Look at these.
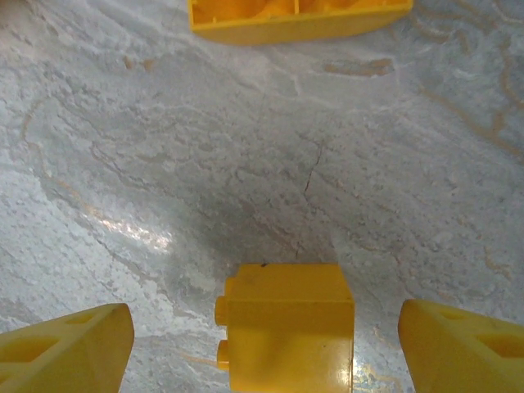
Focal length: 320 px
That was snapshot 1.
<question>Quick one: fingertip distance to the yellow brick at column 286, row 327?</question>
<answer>0.7 centimetres.</answer>
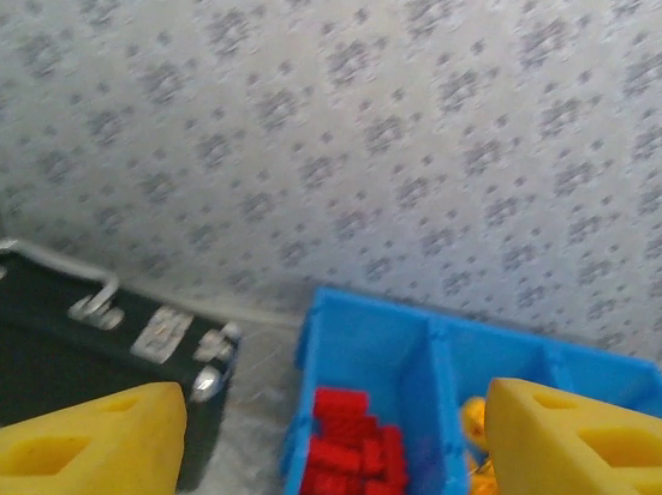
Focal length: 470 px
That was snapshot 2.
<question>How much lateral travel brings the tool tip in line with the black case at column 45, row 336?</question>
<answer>Left 20.3 centimetres.</answer>
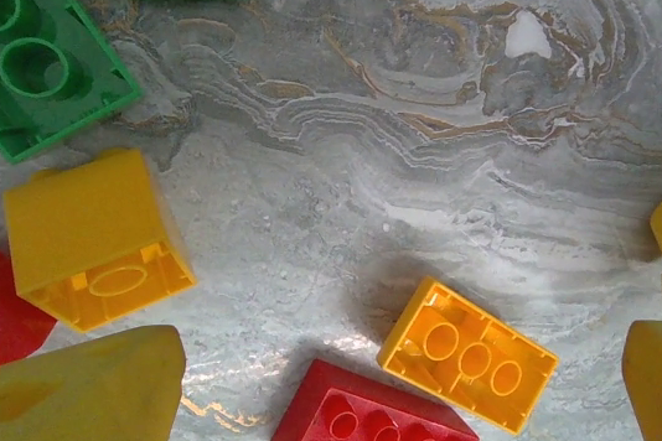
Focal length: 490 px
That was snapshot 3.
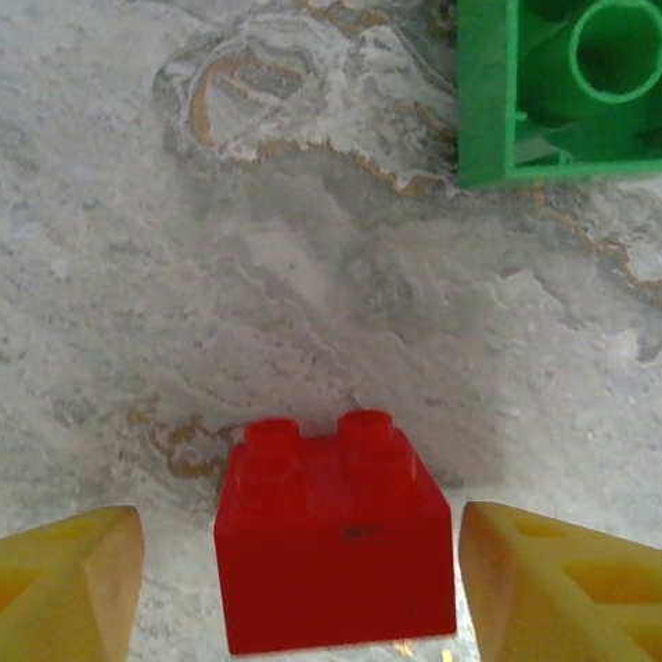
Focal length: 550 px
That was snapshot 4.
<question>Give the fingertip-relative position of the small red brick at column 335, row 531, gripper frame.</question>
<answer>Right 0.5 centimetres / up 1.8 centimetres / back 1.7 centimetres.</answer>
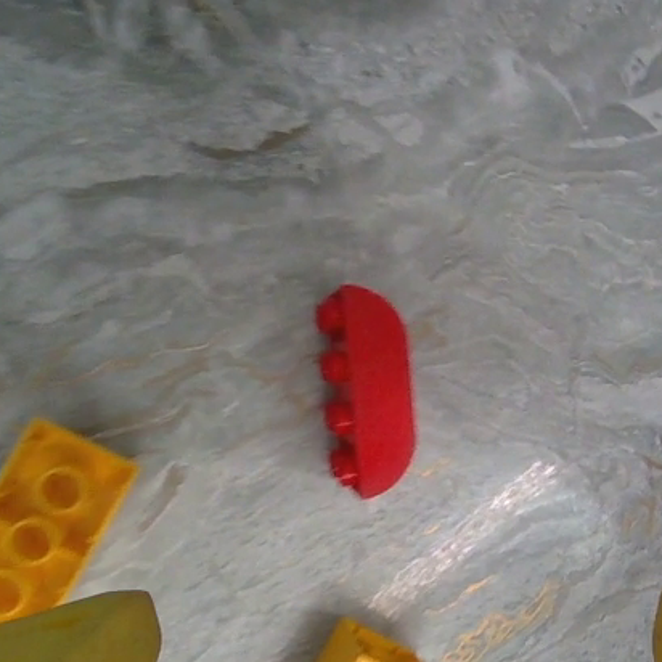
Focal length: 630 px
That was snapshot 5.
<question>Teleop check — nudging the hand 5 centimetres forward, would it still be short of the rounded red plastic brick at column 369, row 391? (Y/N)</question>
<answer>Y.</answer>
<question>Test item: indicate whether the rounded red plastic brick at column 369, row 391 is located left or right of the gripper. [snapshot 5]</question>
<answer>Left.</answer>
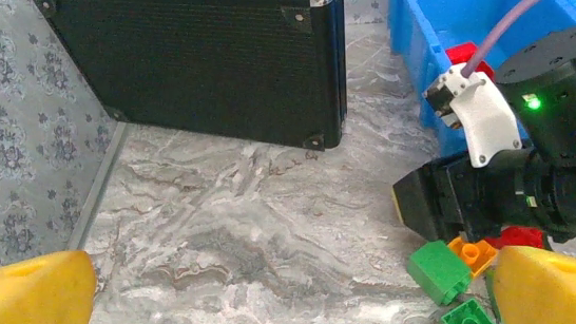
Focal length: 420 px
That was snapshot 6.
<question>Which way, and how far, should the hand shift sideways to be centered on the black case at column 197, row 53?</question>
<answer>Left 8.8 centimetres.</answer>
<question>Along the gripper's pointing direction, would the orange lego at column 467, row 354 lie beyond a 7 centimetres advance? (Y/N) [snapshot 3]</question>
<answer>N.</answer>
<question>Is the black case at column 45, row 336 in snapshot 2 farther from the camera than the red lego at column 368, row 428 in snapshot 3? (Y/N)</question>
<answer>Y.</answer>
